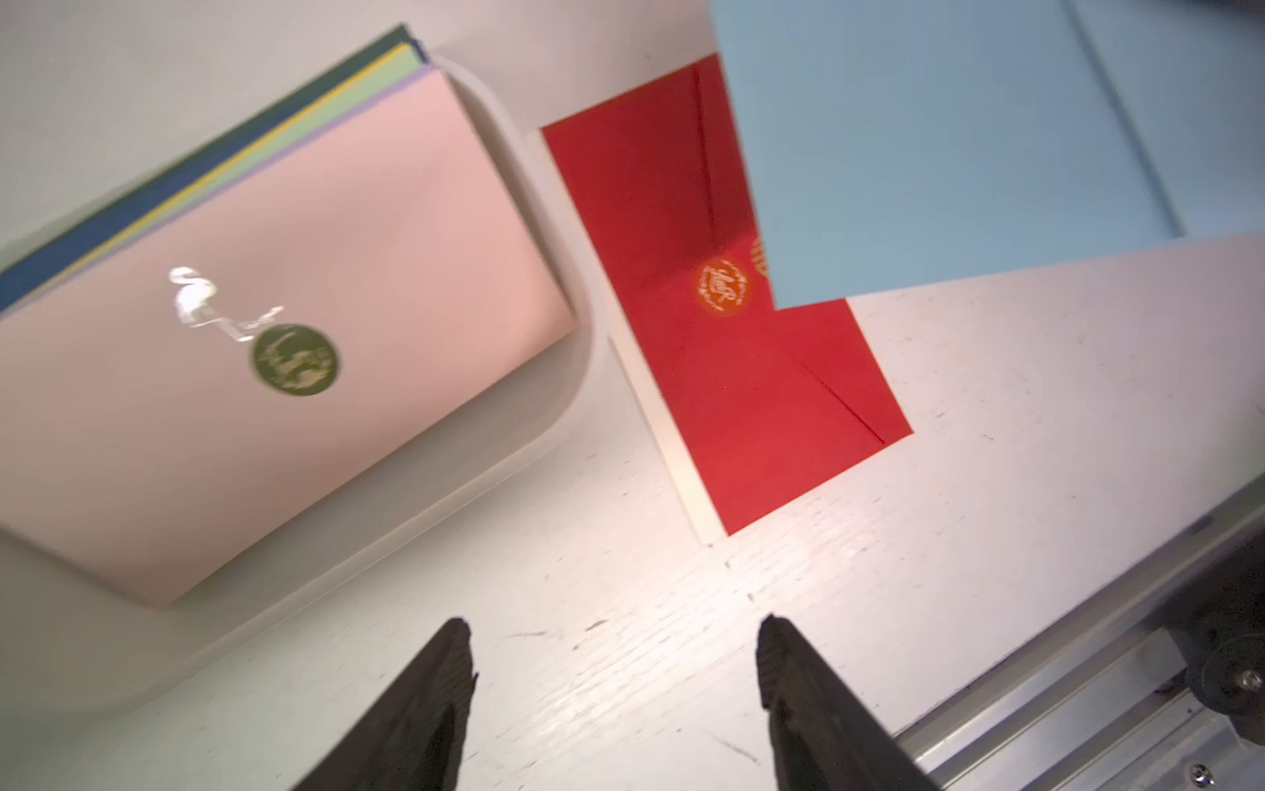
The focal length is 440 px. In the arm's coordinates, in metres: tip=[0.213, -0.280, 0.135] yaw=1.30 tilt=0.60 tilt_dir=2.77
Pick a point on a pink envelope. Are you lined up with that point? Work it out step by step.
Pink envelope: pixel (274, 341)
Spot straight below the gripper: (610, 533)
Gap right in the image ~ -0.127 m
Gap up in the image ~ 0.077 m
Image right, in the arm's axes = (cos(yaw), sin(yaw)) = (cos(1.30), sin(1.30)) = (0.267, 0.964)
Image up, in the arm's axes = (-sin(yaw), cos(yaw)) = (-0.964, 0.267)
Move = gap right * image right + gap up * image up = -0.127 * (0.267, 0.964) + 0.077 * (-0.964, 0.267) = (-0.108, -0.102) m
Target = tip + move = (0.213, -0.280) + (-0.108, -0.102) = (0.105, -0.382) m
Distance to move = sqrt((-0.108)**2 + (-0.102)**2) = 0.149 m
Lined up (within 0.02 m)? 0.149 >= 0.02, so no
